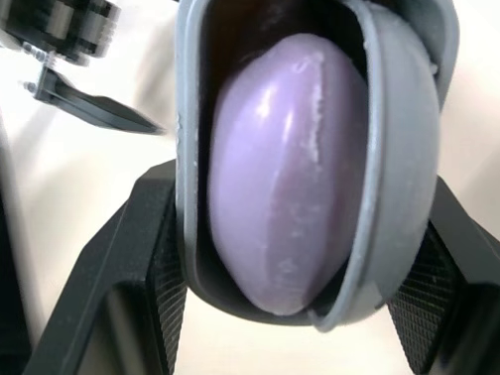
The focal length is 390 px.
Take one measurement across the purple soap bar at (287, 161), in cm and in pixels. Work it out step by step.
Actual size ≈ 4.4 cm
Edges: (277, 313), (296, 34)
Apparent size = √((296 − 277)² + (313 − 34)²) = 280 px
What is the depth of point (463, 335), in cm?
6.1
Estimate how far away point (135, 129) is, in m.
0.234
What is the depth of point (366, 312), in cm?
6.2
